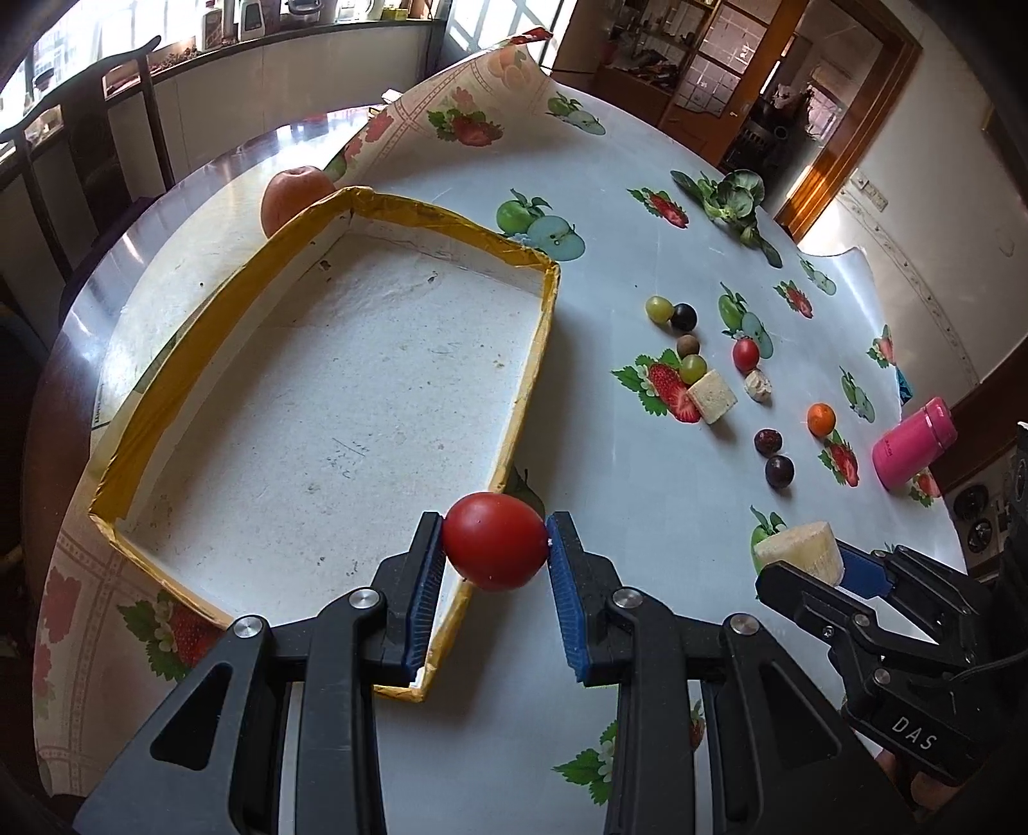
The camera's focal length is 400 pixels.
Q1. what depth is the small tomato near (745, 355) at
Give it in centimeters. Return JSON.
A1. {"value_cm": 33.0}

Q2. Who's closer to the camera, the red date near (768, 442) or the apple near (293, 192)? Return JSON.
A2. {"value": "apple"}

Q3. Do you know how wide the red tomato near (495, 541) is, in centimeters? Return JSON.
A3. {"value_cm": 3.1}

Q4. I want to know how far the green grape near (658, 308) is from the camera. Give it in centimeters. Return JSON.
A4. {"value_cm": 32.6}

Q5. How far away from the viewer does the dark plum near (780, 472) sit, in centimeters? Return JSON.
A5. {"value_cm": 26.3}

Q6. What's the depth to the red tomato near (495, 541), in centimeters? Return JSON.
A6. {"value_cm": 10.6}

